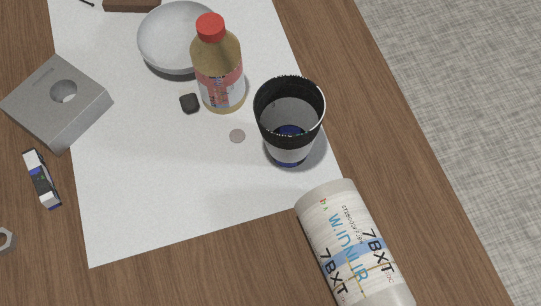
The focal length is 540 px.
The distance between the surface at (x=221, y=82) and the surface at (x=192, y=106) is 3 inches.
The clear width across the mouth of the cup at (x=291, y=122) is 3 inches.
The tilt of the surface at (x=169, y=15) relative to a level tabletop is 57°.
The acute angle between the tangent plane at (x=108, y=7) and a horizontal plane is 89°.
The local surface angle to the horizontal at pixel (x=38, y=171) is 1°.
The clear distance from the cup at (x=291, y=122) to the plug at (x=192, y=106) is 4 inches.
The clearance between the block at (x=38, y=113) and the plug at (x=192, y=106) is 3 inches.
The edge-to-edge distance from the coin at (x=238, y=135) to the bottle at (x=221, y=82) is 1 inch.
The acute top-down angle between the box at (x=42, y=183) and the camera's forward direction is 26°.
